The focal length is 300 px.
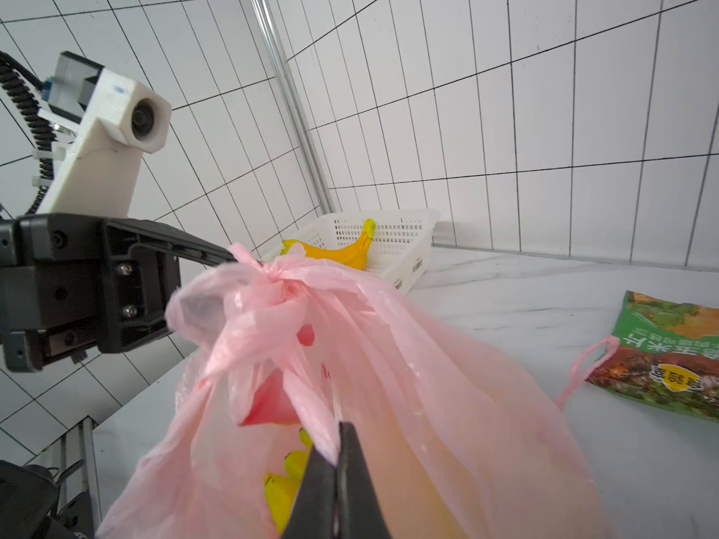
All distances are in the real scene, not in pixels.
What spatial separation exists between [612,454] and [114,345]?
401 millimetres

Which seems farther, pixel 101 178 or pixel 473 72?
pixel 473 72

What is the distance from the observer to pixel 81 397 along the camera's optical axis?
0.546 m

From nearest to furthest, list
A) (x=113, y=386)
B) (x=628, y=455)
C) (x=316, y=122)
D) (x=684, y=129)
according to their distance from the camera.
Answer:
(x=628, y=455)
(x=684, y=129)
(x=113, y=386)
(x=316, y=122)

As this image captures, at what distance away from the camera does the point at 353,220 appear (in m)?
0.744

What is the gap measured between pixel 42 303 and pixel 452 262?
601mm

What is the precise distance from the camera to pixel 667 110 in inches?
16.28

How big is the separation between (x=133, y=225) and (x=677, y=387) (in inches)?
17.75

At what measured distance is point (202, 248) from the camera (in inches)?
6.23

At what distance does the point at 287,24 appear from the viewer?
712mm

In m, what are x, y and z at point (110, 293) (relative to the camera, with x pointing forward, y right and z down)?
(0.143, -0.127, 0.011)

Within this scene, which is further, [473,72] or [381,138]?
[381,138]

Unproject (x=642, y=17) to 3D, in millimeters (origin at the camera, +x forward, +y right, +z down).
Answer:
(390, 334, -280)

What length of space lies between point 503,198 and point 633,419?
1.249ft

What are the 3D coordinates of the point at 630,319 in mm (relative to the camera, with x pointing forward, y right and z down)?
(376, 310, 54)

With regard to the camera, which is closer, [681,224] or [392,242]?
[681,224]

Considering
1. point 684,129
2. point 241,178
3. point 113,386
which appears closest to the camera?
point 684,129

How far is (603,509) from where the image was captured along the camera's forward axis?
0.862 feet

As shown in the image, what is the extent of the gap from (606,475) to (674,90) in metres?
0.422

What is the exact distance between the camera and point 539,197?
552mm

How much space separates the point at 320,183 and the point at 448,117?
1.396 ft

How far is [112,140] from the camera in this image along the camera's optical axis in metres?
0.155

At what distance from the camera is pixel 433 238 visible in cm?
74.4
